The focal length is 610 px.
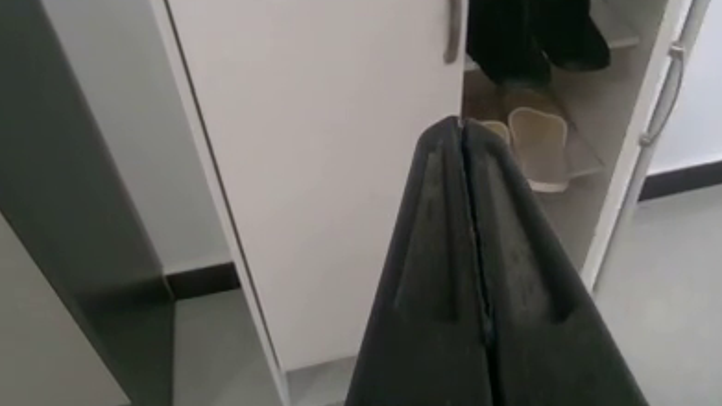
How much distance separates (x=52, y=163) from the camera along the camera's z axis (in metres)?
0.738

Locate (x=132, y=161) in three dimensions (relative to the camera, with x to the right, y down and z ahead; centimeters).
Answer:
(-35.1, -6.5, 97.3)

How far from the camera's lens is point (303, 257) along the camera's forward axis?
29.57 inches

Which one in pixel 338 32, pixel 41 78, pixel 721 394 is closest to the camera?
pixel 338 32

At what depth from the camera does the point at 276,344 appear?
87.1cm

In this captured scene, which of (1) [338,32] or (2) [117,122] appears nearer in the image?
(1) [338,32]

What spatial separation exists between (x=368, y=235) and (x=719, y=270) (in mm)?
826

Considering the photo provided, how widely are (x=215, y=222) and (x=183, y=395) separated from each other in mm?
298

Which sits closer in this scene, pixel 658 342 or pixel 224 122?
pixel 224 122

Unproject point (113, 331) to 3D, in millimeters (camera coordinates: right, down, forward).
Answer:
(-325, 168, 852)

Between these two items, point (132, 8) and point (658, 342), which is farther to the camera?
point (658, 342)

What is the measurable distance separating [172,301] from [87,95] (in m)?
0.453

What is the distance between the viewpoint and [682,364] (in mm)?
1064

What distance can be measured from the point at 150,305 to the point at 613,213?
736mm

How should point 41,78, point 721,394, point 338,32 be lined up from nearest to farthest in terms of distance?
point 338,32 < point 41,78 < point 721,394

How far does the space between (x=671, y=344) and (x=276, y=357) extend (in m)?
0.707

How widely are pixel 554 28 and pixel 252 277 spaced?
1.513 ft

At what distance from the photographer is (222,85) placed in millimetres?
551

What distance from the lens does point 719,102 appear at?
1.181 m

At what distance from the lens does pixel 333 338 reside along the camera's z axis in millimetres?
902

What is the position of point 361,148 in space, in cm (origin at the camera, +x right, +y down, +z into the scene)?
(0.0, -5.7, 64.2)

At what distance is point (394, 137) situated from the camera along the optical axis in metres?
0.640

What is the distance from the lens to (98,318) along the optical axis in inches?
31.62
